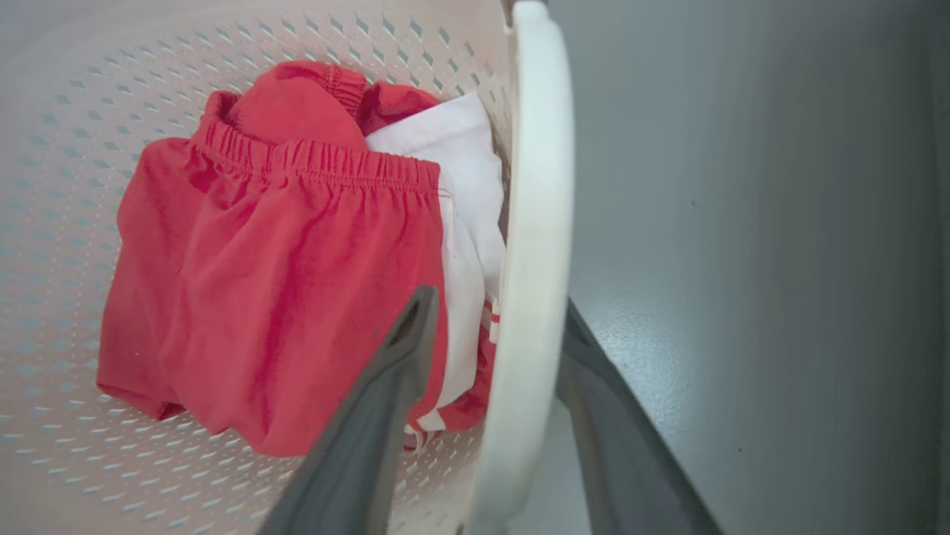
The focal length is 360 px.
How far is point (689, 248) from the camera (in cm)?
19.8
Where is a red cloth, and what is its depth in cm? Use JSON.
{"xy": [282, 227], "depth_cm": 14.6}
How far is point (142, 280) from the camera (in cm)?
18.3
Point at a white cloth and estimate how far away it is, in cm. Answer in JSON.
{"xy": [443, 136], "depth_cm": 16.6}
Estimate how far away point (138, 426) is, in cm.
18.6
